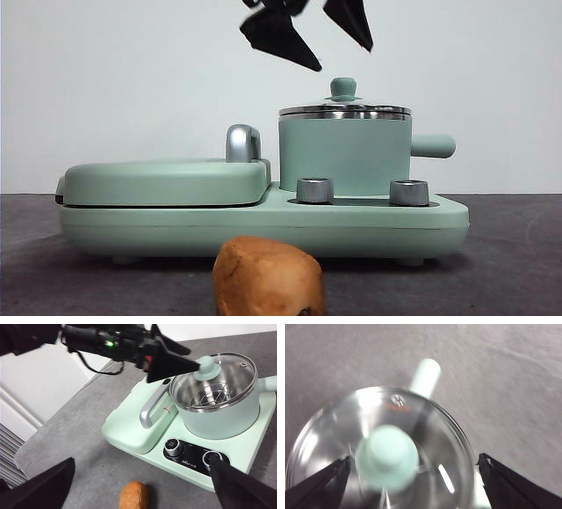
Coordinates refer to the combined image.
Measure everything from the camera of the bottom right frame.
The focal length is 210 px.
Q1. Question for the scene: gripper goes 10 inches ahead in its facing direction — is the side handle located at column 425, row 377 still beyond it?
A1. no

Q2. Forward distance along the gripper's pointing direction, fingertips to the knob located at column 386, row 458? Round it.
A2. About 1 inch.

Q3. Should you shift left or right to be lined up with the side handle located at column 425, row 377?
A3. That's right.

